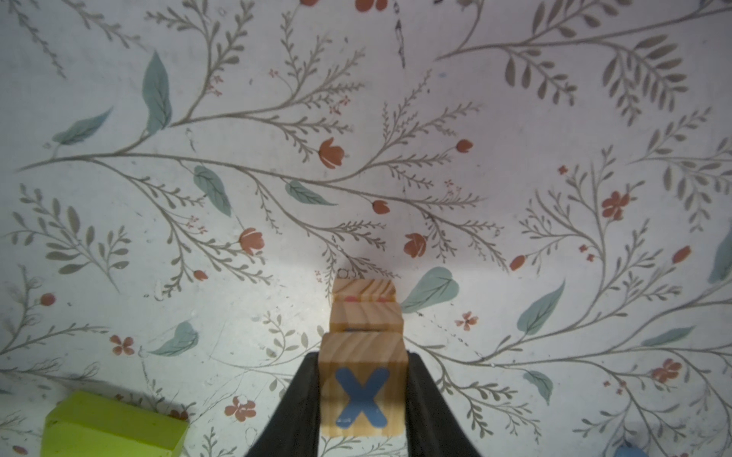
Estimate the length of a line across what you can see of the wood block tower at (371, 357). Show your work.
Actual size ~ 2.9 cm
Endpoints: (318, 357), (407, 358)
Apparent size = sqrt((407 - 318)**2 + (358 - 357)**2) = 89 px
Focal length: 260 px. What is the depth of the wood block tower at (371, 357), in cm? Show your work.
Distance = focal length * actual size / apparent size = 260 * 2.9 / 89 = 8.5 cm
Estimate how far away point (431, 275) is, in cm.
12.8
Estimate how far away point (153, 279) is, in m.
0.12
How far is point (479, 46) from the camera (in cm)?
10.4
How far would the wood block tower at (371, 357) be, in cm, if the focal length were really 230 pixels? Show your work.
Distance = focal length * actual size / apparent size = 230 * 2.9 / 89 = 7.5 cm
